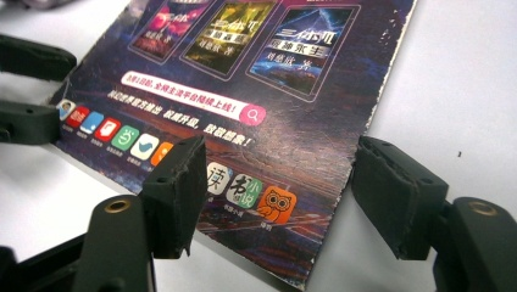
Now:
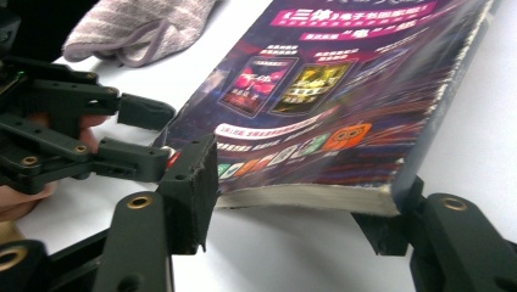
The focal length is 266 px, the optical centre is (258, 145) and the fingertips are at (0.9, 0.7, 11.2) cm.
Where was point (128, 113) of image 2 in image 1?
[8, 59]
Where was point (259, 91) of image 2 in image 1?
[173, 33]
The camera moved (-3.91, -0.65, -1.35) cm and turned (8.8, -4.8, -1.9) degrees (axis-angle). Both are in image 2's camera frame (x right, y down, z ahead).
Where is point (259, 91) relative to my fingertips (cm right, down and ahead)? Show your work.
Same point in image 1: (173, 33)
Lens distortion: small
Corrected for the turn = (173, 33) rotated by (-8.8, 4.8, 1.9) degrees = (203, 78)
Shift in x = 203 - 259 = -56 px
Pixels from centre = 203 - 258 = -55 px
Depth = (focal length · move right - pixels from centre · move ahead) / shift = (266 · (-3.91) - (-55) · (-1.35)) / (-56) = (-1040.06 - 74.25) / (-56) = -1114.31 / (-56) = 19.9 cm
Right of the camera = (x - centre x) · depth / focal length = (259 - 258) · 19.9 / 266 = 0.1 cm
Down from the camera = (y - centre y) · depth / focal length = (91 - 145) · 19.9 / 266 = -4.0 cm
Offset = (right, down, depth) - fingertips = (0.1, -4.0, 19.9) - (0.9, 0.7, 11.2) = (-0.8, -4.7, 8.7) cm
Between the fingers? no
